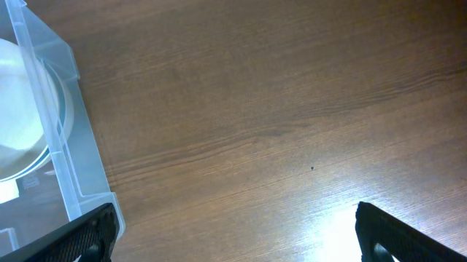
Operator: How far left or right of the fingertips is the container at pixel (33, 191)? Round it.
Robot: Left 0.33 m.
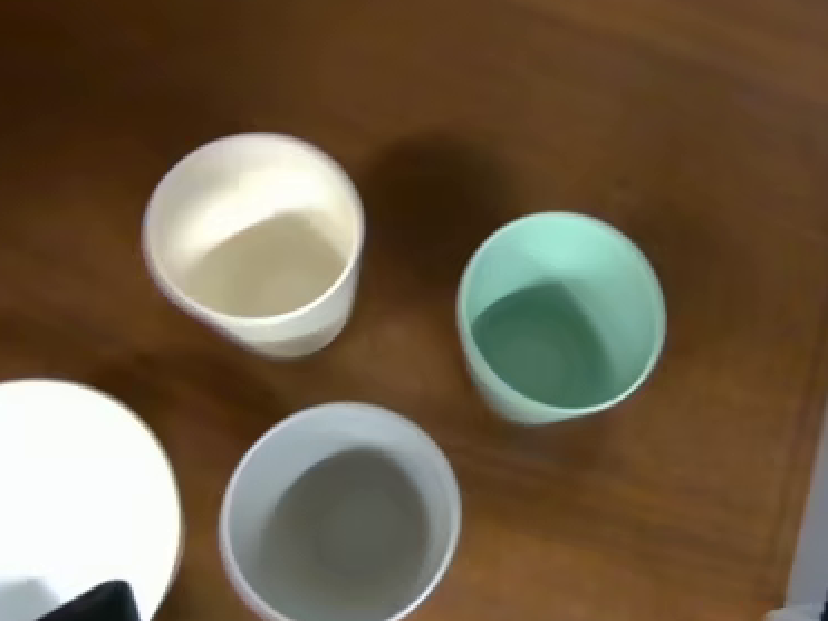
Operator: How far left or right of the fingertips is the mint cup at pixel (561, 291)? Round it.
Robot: Right 0.03 m.
